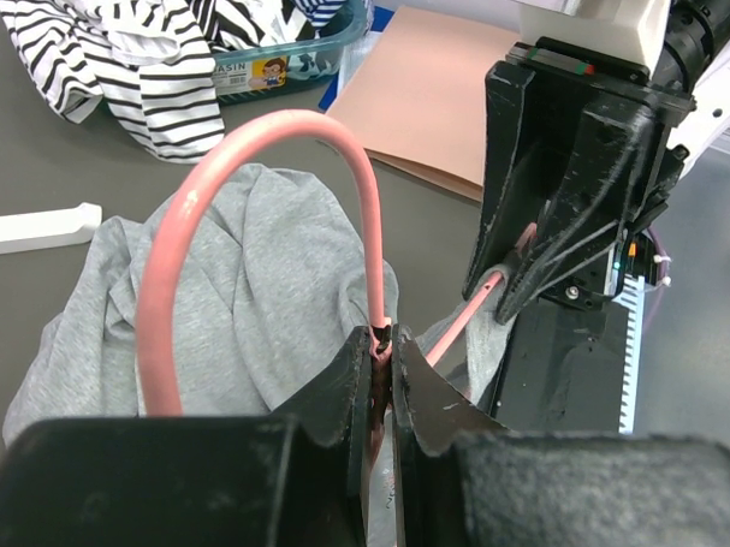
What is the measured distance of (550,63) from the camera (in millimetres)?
195

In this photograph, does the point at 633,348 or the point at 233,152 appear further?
the point at 633,348

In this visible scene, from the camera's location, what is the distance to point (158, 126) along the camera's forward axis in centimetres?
48.4

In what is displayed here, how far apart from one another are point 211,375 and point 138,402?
6.1 cm

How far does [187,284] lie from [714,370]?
524mm

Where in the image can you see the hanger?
(267, 125)

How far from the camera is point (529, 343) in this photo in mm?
460

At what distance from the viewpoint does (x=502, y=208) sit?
231mm

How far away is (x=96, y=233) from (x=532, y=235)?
1.185ft

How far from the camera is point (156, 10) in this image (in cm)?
46.1

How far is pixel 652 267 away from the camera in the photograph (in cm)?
52.5

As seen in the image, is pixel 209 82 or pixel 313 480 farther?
pixel 209 82

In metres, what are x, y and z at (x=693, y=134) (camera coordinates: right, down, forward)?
(0.281, -0.120, 0.391)

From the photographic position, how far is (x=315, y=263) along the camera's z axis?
45.6cm

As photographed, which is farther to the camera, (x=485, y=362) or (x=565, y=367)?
(x=565, y=367)

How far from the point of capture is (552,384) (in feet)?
1.442

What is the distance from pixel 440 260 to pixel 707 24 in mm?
318

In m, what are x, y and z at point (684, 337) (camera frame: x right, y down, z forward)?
(0.339, 0.068, 0.483)
